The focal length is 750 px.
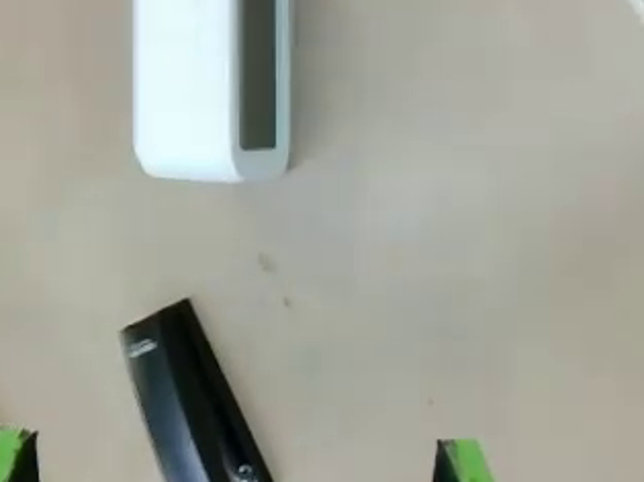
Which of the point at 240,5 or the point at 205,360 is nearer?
the point at 240,5

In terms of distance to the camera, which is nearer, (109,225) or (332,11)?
(332,11)

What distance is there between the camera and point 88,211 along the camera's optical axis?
0.427m

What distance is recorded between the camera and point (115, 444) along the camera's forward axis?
0.446 metres

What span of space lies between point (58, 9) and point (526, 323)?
317 mm

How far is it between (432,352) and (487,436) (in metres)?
0.049

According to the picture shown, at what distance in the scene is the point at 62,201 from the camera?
1.425ft

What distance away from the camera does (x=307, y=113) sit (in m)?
0.357

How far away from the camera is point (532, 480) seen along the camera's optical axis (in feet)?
1.105

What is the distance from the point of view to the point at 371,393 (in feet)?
1.201

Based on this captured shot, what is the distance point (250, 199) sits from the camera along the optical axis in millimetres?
378

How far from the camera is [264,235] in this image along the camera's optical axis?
1.241 ft

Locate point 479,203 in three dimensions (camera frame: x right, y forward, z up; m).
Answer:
(0.071, 0.328, 0.016)

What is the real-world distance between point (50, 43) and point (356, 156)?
20.9 centimetres

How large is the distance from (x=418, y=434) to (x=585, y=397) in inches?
3.34

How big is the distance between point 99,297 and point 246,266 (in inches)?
4.19

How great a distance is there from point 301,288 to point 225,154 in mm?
97

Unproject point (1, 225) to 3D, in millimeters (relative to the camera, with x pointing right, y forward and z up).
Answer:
(-212, 462, 10)

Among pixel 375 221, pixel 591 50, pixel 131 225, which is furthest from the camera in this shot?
pixel 131 225

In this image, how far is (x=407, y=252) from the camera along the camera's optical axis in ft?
1.139

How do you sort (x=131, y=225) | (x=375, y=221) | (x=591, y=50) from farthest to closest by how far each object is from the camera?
(x=131, y=225)
(x=375, y=221)
(x=591, y=50)

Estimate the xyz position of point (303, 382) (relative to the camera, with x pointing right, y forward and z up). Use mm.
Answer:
(-8, 382, -73)
